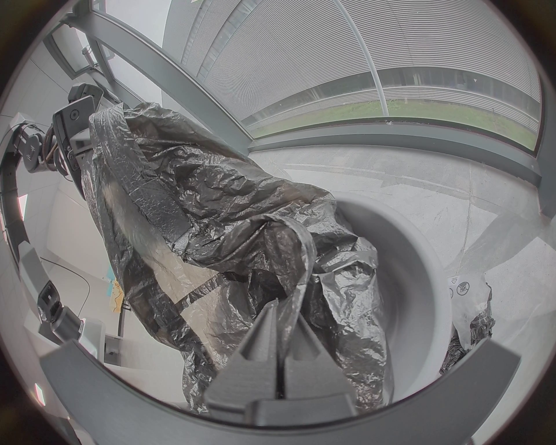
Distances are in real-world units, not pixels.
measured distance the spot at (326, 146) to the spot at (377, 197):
323 mm
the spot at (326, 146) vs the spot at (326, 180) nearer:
the spot at (326, 180)
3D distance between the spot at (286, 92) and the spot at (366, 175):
453 mm
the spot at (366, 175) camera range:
381 mm
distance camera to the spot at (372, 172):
371 mm
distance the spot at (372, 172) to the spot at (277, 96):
503 mm
